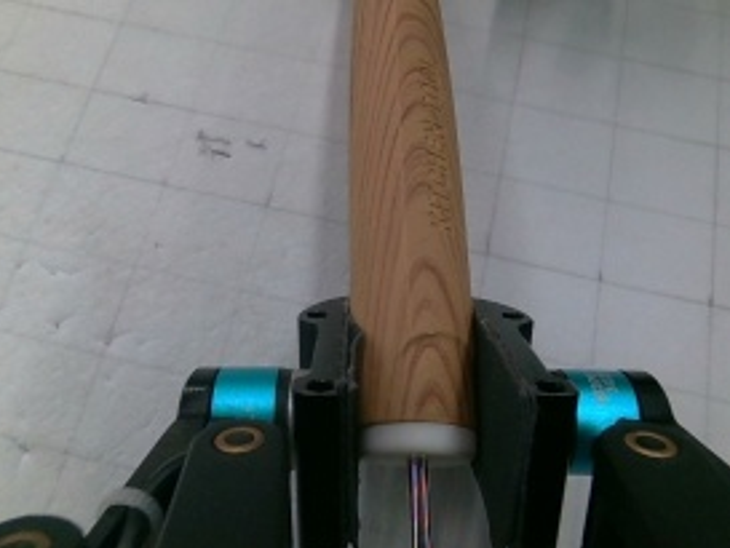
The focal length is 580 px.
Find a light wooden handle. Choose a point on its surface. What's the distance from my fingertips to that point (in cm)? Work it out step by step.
Where the fingertips would meet: at (403, 359), depth ≈ 11.4 cm
Light wooden handle: at (407, 172), depth ≈ 8.9 cm
Forward = object depth - fingertip depth = 8.9 - 11.4 = -2.5 cm
Right of the fingertips ≈ -0.1 cm
Down from the fingertips ≈ -3.0 cm
Straight-line distance = √(forward² + right² + down²) = √((-2.5)² + (-0.1)² + (-3.0)²) = 3.9 cm
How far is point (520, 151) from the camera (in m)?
0.131
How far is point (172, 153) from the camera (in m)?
0.129
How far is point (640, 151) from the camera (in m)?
0.132
